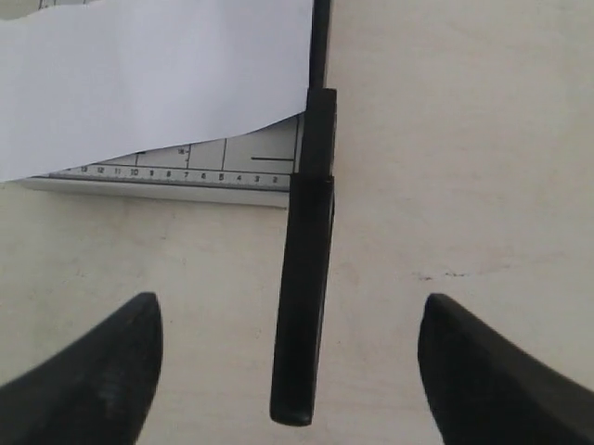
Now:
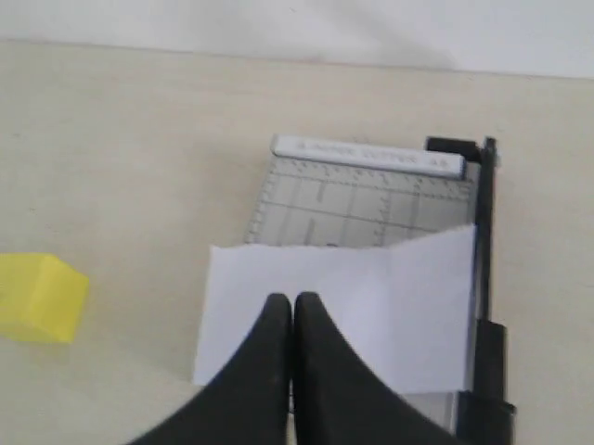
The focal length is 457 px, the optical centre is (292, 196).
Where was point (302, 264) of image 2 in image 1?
[120, 17]
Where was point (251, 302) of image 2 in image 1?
[65, 75]
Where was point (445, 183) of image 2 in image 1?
out of view
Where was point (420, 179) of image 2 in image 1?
out of view
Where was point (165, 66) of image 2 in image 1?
out of view
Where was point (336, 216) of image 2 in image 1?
out of view
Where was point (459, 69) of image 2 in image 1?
out of view
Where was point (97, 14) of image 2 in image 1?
out of view
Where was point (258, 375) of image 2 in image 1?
on the gripper
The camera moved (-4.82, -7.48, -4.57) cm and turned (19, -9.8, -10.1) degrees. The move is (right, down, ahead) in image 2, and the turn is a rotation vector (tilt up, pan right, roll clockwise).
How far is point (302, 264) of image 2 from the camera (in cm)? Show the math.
Same point in image 1: (120, 17)
Lens distortion: small
Without the rotation = (120, 17) rotated by (-19, 9.8, 10.1) degrees = (231, 163)
Shift in y = 163 - 264 = -101 px
Pixels from centre = 163 - 196 = -33 px
Depth = (focal length * move down - pixels from centre * move ahead) / shift = (457 * (-7.48) - (-33) * (-4.57)) / (-101) = (-3418.36 - 150.81) / (-101) = -3569.17 / (-101) = 35.3 cm
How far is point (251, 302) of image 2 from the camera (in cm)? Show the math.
Same point in image 1: (65, 75)
Lens distortion: small
Without the rotation = (65, 75) rotated by (-19, 9.8, 10.1) degrees = (172, 204)
Shift in y = 204 - 302 = -98 px
Pixels from centre = 204 - 196 = 8 px
Depth = (focal length * move down - pixels from centre * move ahead) / shift = (457 * (-7.48) - 8 * (-4.57)) / (-98) = (-3418.36 - (-36.56)) / (-98) = -3381.8 / (-98) = 34.5 cm
